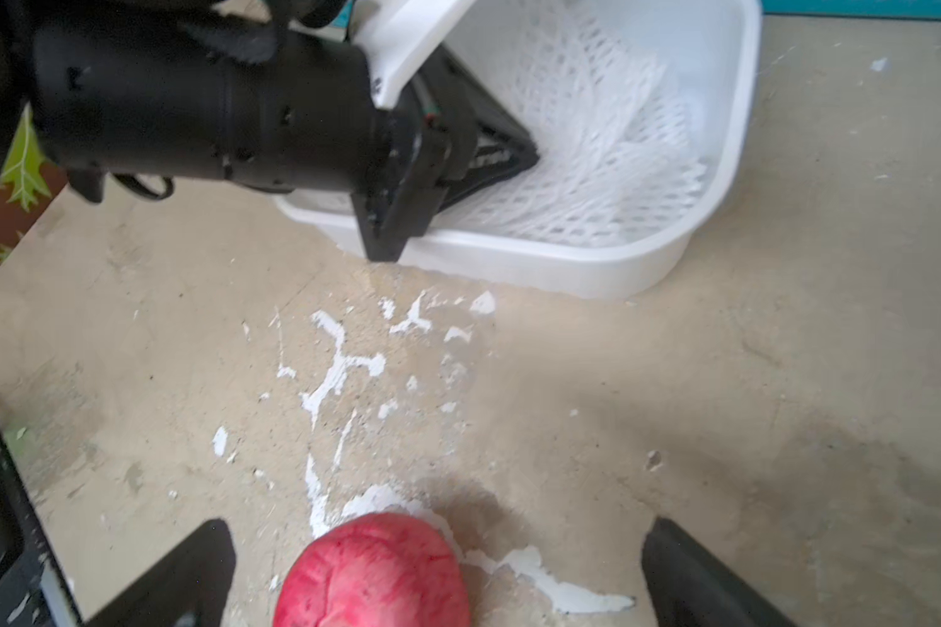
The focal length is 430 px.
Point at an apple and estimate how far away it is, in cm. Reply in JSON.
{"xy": [372, 614], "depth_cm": 14.4}
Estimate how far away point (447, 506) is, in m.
0.211
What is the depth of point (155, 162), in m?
0.143
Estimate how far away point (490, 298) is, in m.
0.248
